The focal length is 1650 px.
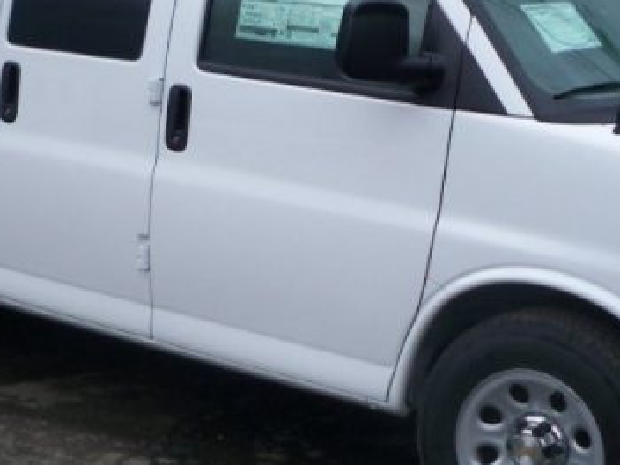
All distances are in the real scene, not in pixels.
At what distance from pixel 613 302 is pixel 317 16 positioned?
4.57ft

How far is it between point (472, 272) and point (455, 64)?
63 centimetres

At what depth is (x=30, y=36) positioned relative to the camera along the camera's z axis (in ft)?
19.8

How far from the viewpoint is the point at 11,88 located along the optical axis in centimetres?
609

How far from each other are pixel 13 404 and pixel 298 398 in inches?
44.5

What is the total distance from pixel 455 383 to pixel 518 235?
0.48 metres

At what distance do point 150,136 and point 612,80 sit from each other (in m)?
1.58

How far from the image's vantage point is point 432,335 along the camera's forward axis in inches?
200

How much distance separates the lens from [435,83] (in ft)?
16.3

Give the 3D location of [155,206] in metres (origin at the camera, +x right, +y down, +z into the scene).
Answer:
(-0.52, -0.09, 5.61)

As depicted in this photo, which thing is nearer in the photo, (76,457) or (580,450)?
(580,450)

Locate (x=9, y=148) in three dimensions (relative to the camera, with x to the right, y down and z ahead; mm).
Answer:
(-1105, -308, 6073)

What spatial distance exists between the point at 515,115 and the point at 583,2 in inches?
28.2

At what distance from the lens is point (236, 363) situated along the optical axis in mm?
5495

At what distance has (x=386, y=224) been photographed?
507 cm

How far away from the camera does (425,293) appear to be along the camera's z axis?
16.4ft

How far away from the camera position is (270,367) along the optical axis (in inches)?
213

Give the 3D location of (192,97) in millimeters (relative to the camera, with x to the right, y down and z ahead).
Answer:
(-392, -451, 5521)

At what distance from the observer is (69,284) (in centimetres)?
596
